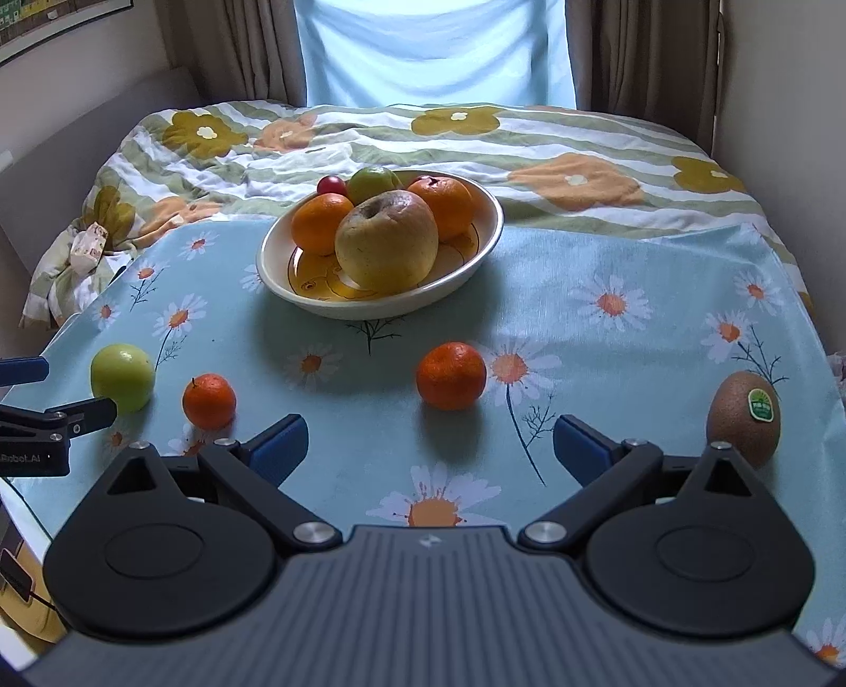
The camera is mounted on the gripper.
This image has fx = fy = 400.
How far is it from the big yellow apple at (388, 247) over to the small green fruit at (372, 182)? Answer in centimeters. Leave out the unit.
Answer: 11.9
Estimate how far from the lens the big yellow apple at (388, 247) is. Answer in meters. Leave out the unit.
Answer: 0.246
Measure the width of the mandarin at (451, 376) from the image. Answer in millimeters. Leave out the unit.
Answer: 39
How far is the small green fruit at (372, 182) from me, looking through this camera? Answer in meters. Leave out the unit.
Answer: 0.332
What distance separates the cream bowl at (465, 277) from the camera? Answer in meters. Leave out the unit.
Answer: 0.260
